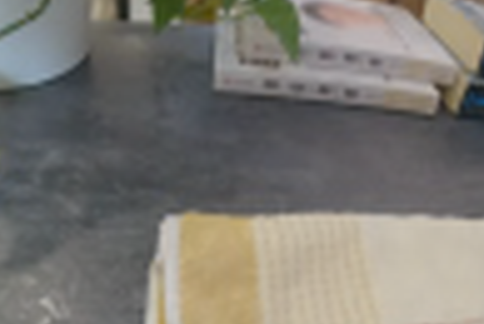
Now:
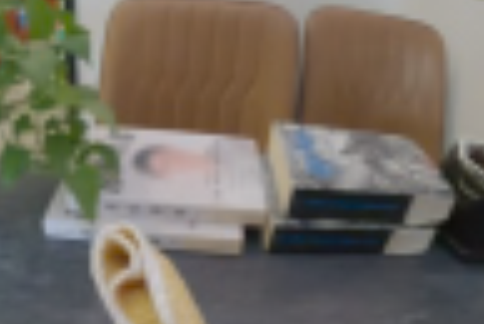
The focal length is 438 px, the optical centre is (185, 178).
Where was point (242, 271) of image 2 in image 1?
[442, 131]
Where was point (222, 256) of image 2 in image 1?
[418, 115]
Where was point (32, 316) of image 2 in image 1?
[232, 180]
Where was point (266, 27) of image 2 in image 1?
out of view
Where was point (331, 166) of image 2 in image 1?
out of view
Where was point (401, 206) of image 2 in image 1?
out of view
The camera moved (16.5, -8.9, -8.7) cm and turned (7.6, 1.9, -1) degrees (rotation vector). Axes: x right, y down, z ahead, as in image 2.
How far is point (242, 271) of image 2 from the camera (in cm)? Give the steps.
In image 1: (442, 131)
Lens distortion: too large to triangulate
Estimated depth ≈ 44.4 cm
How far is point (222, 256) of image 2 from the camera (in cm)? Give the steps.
In image 1: (418, 115)
Lens distortion: too large to triangulate
Estimated depth ≈ 46.1 cm
